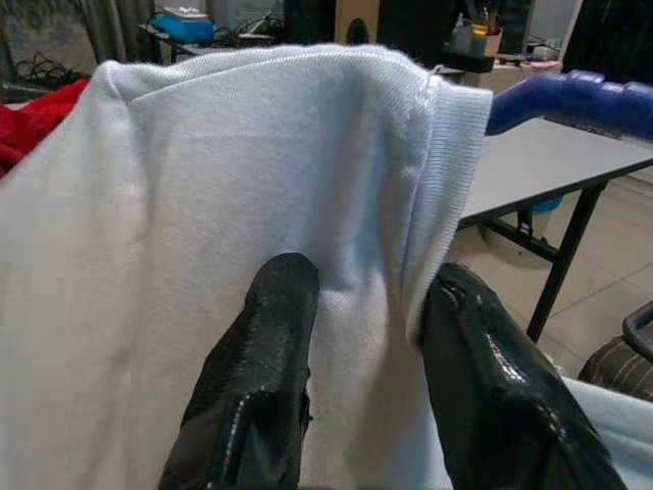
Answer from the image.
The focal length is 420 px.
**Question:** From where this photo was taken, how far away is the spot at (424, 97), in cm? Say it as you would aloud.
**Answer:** Eight centimetres

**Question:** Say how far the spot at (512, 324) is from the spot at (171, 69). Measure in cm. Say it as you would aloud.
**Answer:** Ten centimetres

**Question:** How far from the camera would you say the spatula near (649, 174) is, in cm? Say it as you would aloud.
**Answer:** No spatula in this image

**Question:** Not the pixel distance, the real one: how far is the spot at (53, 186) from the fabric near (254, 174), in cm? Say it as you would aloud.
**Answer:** Seven centimetres

